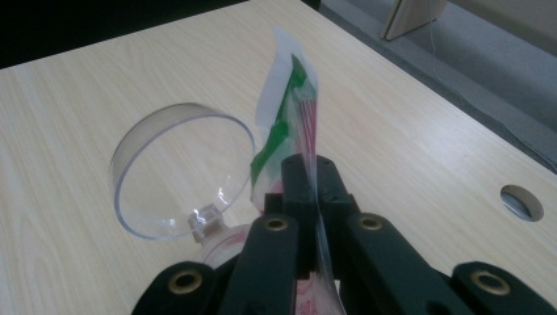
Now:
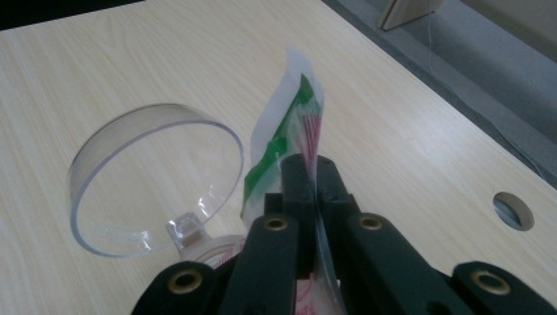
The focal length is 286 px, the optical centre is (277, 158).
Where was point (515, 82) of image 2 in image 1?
[524, 82]
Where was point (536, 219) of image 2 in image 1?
[546, 210]
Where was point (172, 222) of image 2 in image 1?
[196, 211]
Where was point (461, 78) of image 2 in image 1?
[468, 81]
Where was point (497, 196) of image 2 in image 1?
[504, 189]
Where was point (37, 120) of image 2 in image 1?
[68, 136]
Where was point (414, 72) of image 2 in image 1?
[420, 79]
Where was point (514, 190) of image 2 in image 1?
[521, 183]
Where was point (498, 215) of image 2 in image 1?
[507, 208]
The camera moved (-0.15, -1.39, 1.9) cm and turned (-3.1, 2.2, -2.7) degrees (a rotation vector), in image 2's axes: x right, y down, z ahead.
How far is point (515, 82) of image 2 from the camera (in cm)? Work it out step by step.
Match in image 1: (524, 82)
Lens distortion: small
Without the rotation = (524, 82) rotated by (3.1, -2.2, 2.7) degrees = (512, 79)
Parallax in x = 512 − 515 = -3 px, too small to triangulate
Depth by eye ≈ 151.8 cm
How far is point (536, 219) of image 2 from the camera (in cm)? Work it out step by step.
Match in image 1: (546, 210)
Lens distortion: small
Without the rotation = (546, 210) rotated by (3.1, -2.2, 2.7) degrees = (521, 204)
Parallax in x = 521 − 536 = -15 px
Pixels from centre = 521 − 277 = 244 px
Depth = (focal length × move right − pixels from centre × move ahead) / parallax = (286 × (-0.15) − 244 × 1.9) / (-15) = (-42.9 − 463.6) / (-15) = -506.5 / (-15) = 33.8 cm
